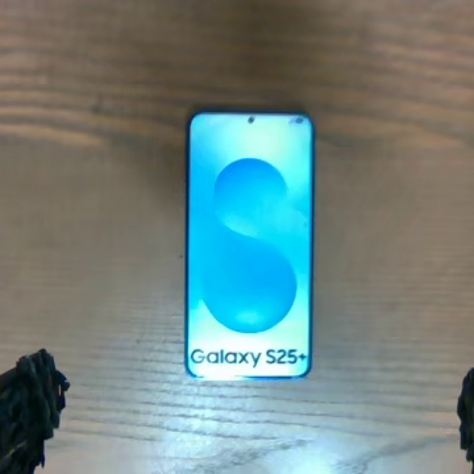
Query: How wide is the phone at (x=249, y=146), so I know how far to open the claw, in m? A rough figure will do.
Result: To grasp the phone at (x=249, y=146), the gripper must open about 0.07 meters.
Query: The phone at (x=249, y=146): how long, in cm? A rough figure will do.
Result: The length of the phone at (x=249, y=146) is about 16 centimeters.
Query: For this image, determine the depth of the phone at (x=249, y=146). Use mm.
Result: Measured from the camera, the phone at (x=249, y=146) is 251 millimeters away.
